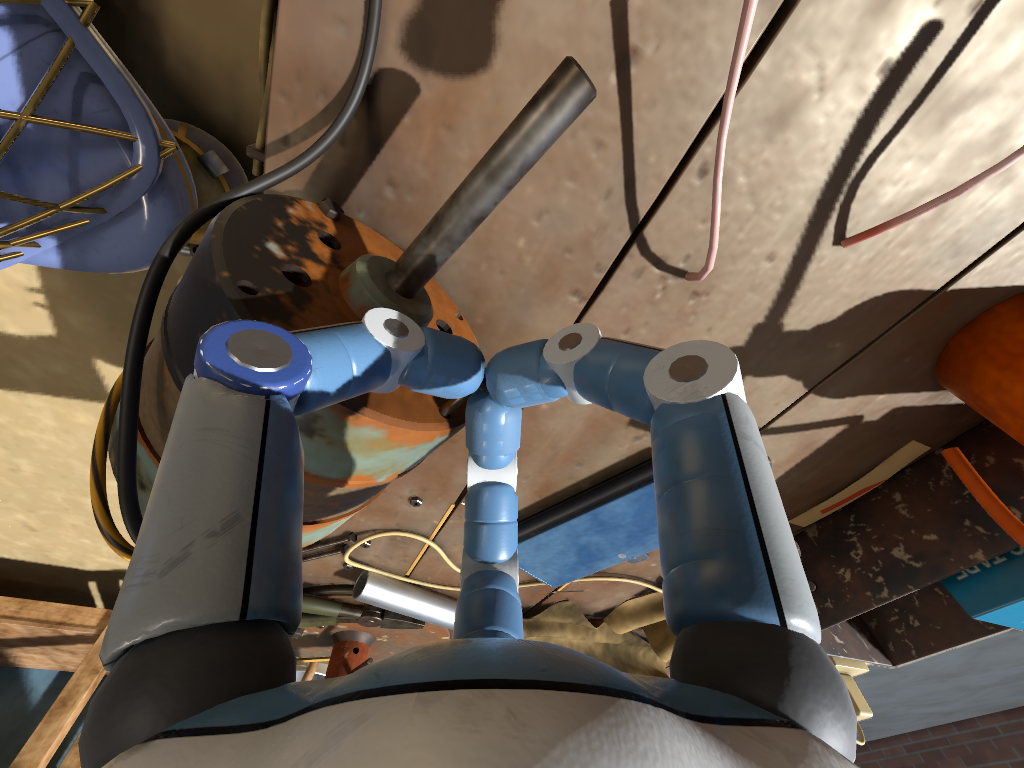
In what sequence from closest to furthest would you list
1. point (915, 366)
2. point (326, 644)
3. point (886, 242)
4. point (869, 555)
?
1. point (886, 242)
2. point (915, 366)
3. point (869, 555)
4. point (326, 644)

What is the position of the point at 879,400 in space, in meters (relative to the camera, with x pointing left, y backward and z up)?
(-0.230, -0.251, -0.010)

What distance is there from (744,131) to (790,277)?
7.6 cm

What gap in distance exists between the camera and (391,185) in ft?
0.542

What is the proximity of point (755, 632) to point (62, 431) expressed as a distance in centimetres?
175.6

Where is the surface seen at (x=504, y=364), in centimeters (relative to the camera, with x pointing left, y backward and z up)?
(0.2, -11.3, 0.5)

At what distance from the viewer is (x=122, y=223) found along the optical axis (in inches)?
22.37

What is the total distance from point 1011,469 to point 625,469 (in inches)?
9.03

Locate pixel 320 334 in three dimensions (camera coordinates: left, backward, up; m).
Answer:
(0.041, -0.085, 0.010)

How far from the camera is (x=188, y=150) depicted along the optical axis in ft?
2.018

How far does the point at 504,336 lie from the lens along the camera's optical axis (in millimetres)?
213

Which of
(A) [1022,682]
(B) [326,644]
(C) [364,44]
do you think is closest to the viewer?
(C) [364,44]

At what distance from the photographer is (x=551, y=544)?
12.21 inches

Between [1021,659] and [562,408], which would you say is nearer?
[562,408]

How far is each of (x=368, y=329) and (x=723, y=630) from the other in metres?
0.087

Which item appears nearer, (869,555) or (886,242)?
(886,242)

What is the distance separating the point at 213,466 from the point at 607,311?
18.2cm

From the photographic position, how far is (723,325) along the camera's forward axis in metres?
0.213

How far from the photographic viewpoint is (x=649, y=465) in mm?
270

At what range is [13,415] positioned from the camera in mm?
1127

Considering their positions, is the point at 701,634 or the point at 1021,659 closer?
the point at 701,634

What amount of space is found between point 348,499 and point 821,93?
231 mm

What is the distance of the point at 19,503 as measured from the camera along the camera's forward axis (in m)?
1.377
